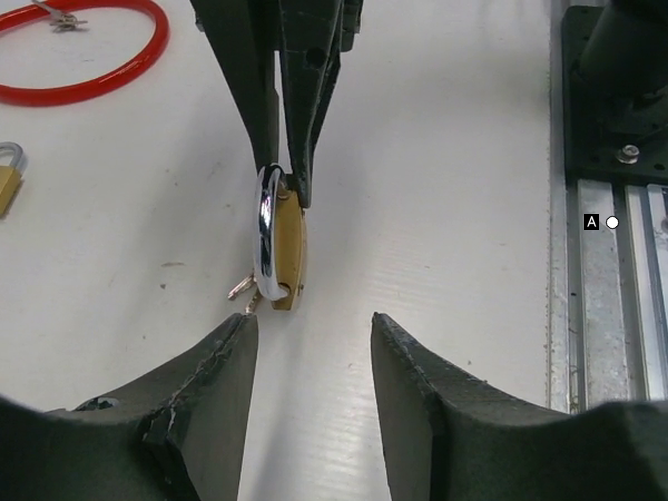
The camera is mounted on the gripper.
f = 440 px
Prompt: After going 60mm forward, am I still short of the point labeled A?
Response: yes

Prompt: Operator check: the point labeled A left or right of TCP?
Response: right

